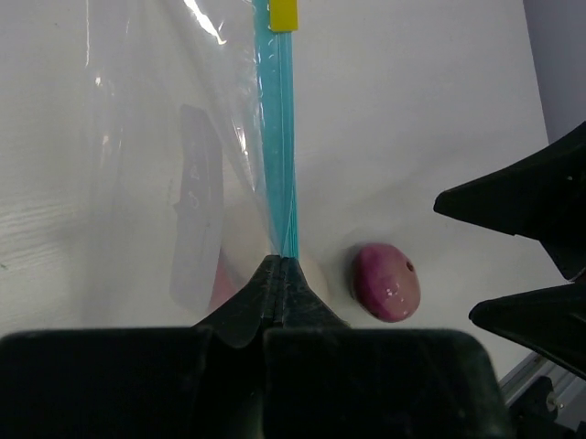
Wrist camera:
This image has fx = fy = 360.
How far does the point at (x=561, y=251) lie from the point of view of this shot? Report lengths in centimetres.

21.9 centimetres

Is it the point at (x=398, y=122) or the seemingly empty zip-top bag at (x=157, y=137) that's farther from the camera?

the point at (x=398, y=122)

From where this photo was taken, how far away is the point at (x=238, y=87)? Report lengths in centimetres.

31.1 centimetres

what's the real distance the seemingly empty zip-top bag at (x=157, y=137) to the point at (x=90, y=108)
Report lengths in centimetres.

4.8 centimetres

